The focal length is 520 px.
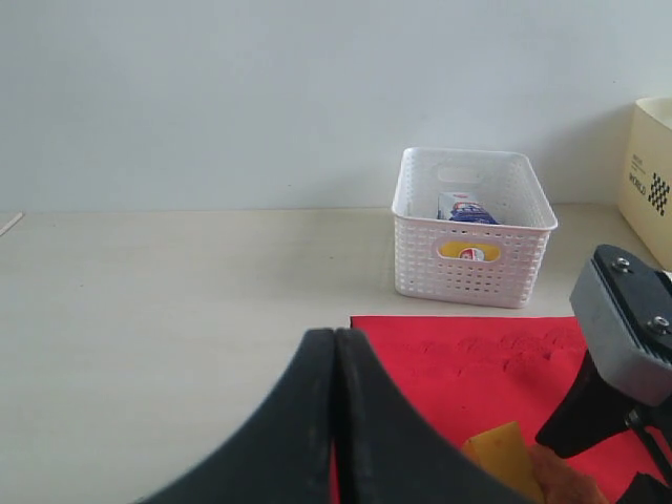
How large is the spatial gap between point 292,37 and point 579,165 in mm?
407

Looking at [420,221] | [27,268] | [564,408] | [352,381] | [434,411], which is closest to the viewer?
[352,381]

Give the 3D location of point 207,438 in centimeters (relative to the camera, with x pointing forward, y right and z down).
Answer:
(36.5, -8.9, 14.7)

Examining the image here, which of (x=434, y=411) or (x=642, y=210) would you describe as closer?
(x=434, y=411)

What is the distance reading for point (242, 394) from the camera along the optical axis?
402 millimetres

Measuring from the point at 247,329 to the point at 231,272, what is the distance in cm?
10.7

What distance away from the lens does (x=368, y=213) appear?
69.8cm

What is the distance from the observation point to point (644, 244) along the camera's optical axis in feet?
2.000

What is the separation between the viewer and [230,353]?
444mm

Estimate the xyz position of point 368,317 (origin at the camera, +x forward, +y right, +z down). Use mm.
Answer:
(483, 32, 83)

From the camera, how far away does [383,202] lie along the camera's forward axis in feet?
2.334

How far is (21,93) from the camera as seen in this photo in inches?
25.26

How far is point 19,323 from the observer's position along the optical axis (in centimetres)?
48.7

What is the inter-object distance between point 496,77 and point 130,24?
0.440 meters

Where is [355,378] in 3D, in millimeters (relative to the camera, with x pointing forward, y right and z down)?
(91, 4, 26)

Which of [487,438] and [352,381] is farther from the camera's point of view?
[487,438]

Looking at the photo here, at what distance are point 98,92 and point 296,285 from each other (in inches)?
13.87

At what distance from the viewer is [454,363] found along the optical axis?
16.81 inches

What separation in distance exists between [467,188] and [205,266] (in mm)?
344

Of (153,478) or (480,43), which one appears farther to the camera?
(480,43)

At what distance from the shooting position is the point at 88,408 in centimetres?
39.4

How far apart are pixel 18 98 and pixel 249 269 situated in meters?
0.368

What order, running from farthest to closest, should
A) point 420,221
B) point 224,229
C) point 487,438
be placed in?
point 224,229
point 420,221
point 487,438
